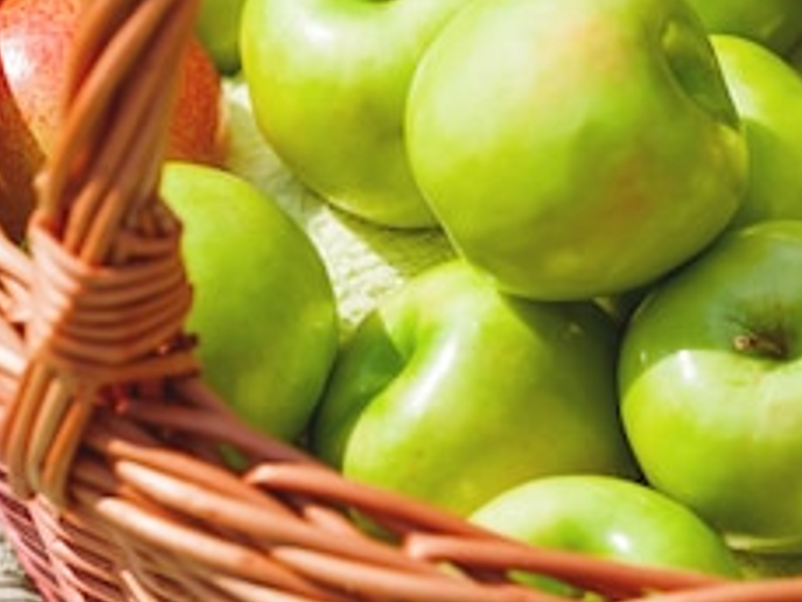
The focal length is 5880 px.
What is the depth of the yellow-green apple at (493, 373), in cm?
127.7
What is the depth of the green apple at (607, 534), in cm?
123.7
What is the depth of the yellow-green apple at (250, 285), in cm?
127.3
